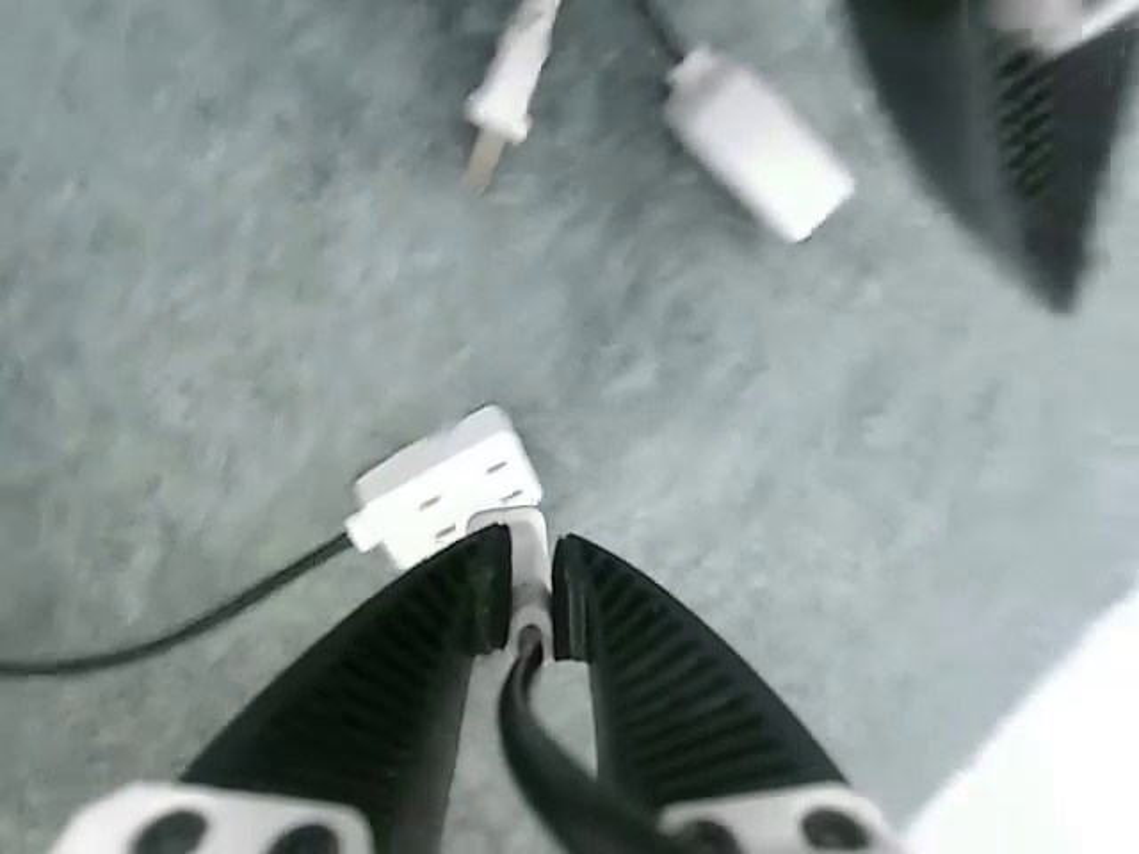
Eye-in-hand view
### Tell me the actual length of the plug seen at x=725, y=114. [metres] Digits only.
0.056

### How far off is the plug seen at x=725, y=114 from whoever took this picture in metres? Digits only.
0.202

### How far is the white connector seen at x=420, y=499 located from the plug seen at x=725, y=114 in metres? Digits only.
0.132

